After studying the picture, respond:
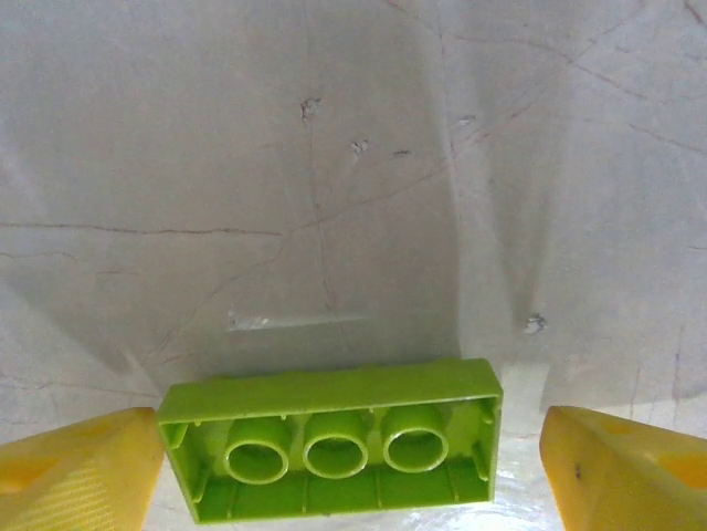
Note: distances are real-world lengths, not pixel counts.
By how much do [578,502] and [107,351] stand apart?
0.316ft

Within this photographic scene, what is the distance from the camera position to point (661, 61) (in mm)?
67

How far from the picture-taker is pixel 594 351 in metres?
0.091

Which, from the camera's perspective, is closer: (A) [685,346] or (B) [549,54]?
(B) [549,54]

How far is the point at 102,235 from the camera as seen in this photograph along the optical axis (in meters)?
0.078

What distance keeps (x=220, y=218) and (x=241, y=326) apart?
23 mm

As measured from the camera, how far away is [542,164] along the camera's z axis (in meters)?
0.073

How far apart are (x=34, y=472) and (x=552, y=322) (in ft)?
0.319

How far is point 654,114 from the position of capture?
70mm

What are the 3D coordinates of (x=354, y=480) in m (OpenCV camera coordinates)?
(0.002, 0.046, 0.094)

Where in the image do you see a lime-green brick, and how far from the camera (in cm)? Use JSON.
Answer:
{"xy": [333, 448], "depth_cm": 9.0}

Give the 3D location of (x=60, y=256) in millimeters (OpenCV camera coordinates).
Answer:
(-53, -2, 79)

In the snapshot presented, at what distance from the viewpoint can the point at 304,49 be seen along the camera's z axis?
0.065m

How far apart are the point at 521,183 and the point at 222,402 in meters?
0.067

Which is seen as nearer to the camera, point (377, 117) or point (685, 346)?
point (377, 117)

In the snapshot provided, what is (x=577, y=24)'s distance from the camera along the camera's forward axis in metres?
0.064

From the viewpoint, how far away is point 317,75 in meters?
0.067
